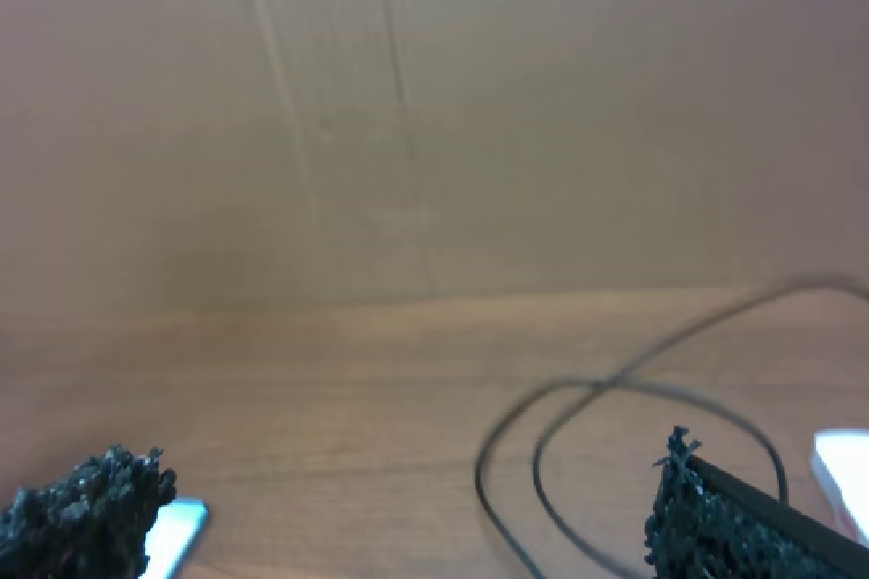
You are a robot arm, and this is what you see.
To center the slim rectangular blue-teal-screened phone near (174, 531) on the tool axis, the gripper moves 192 mm to the left and 282 mm down.
